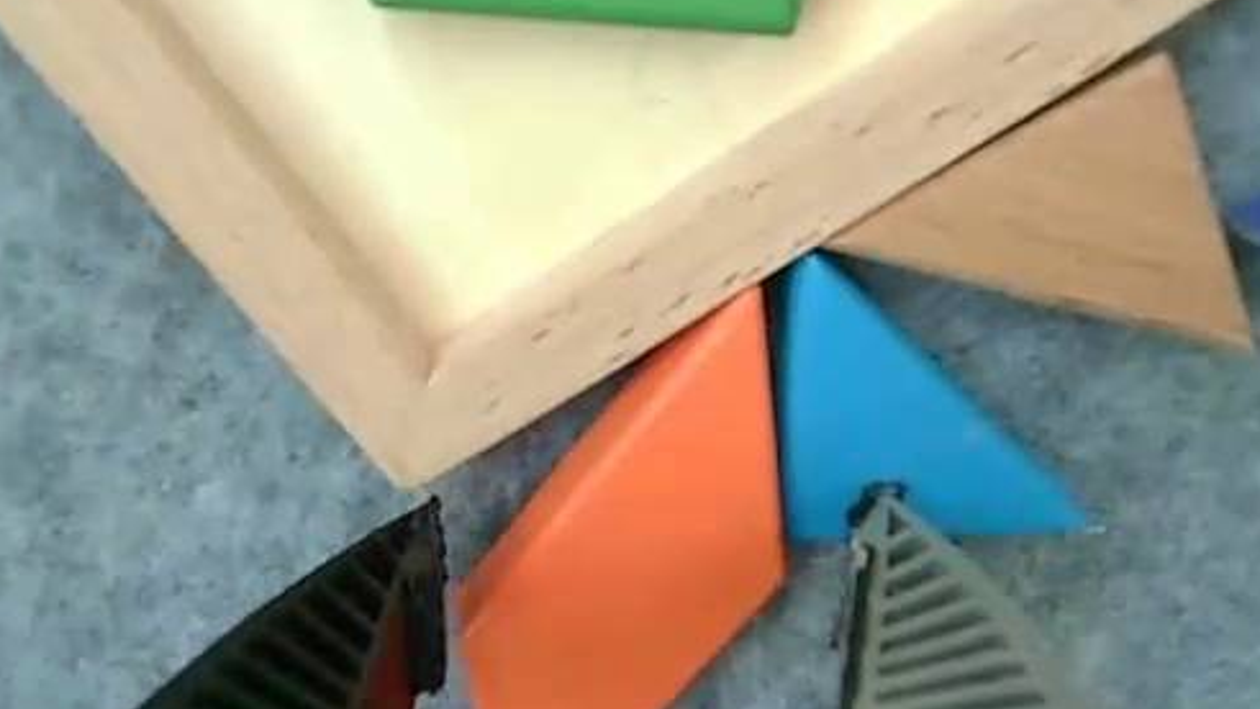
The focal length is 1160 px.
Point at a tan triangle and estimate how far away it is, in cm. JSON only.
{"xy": [1076, 217], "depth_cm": 10.6}
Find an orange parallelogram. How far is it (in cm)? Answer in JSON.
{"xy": [630, 563], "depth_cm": 11.6}
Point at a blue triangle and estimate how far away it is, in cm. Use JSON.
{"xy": [884, 435], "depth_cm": 11.6}
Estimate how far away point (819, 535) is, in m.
0.121
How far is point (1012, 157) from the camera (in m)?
0.103
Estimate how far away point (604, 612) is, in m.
0.119
